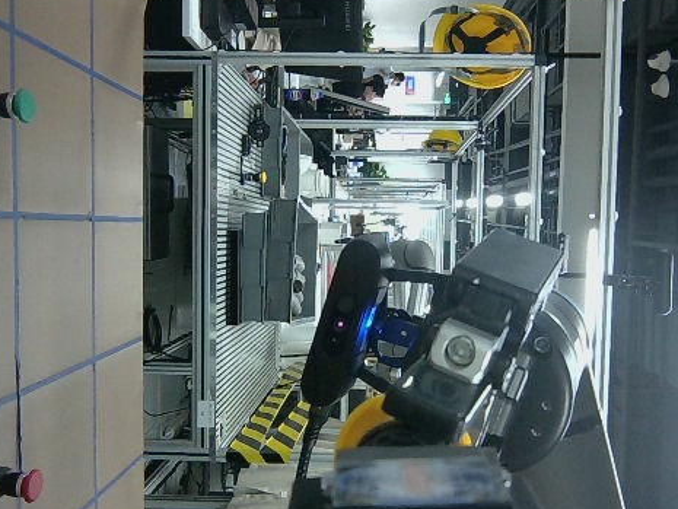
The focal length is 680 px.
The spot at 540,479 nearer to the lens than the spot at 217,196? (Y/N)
Y.
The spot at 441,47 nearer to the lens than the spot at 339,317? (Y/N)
N.
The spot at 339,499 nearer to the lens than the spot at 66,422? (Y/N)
Y.
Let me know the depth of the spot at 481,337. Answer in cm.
Roughly 25.3 centimetres.
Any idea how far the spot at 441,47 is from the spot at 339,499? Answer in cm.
I get 224.2 centimetres.
